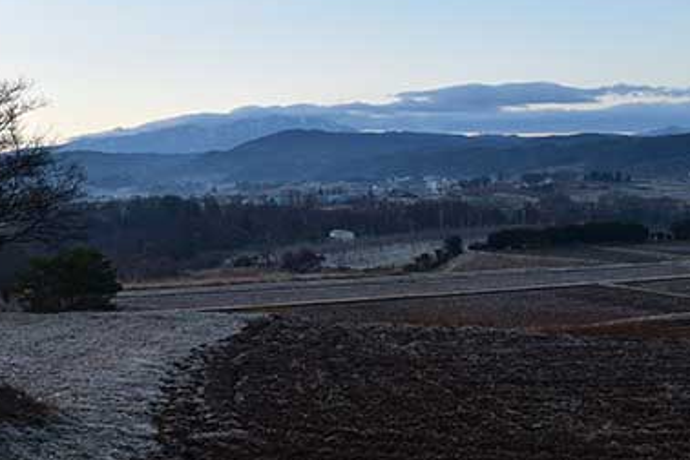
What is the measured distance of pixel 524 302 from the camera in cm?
4558

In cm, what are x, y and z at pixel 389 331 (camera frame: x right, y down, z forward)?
(123, 286, 2637)

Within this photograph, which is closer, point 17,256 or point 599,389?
point 599,389

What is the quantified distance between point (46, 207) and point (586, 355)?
18780 mm

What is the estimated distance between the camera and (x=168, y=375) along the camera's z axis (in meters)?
17.4

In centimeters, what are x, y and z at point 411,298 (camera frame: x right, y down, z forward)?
(322, 338, 4621)

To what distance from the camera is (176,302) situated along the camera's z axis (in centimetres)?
4555

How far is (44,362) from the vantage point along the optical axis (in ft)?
58.6

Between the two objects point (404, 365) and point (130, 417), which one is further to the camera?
point (404, 365)

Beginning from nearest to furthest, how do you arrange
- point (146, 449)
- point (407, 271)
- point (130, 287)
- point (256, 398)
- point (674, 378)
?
1. point (146, 449)
2. point (256, 398)
3. point (674, 378)
4. point (130, 287)
5. point (407, 271)

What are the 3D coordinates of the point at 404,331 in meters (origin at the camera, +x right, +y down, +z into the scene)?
(1.64, 2.87, 26.48)

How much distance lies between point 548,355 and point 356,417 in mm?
8786

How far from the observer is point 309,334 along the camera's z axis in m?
25.3

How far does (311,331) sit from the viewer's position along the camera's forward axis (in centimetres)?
2614

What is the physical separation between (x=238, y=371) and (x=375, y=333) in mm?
7790

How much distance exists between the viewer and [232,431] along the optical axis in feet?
43.4

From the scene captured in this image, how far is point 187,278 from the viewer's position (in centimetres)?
6514

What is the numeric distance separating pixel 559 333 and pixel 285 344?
9412 millimetres

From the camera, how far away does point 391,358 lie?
69.9 feet

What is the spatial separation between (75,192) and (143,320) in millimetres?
8217

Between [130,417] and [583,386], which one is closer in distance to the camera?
[130,417]

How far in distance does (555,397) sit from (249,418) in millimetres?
5870

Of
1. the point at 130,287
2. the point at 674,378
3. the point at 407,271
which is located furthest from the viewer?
the point at 407,271
